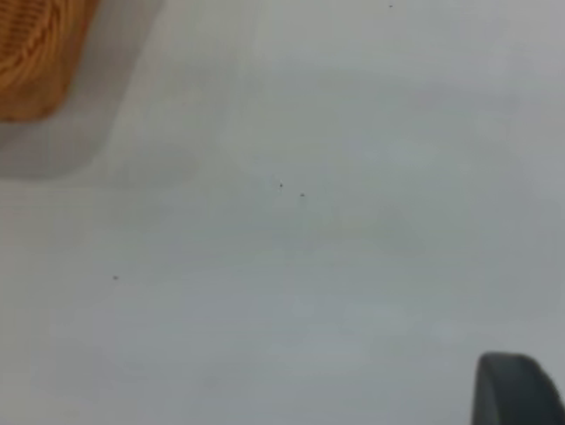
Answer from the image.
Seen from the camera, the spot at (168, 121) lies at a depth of 484 millimetres.
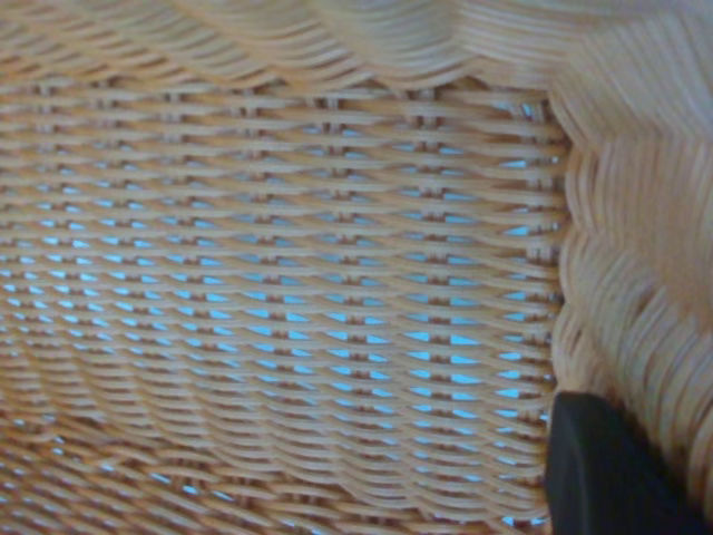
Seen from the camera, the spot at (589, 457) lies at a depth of 100 millimetres.
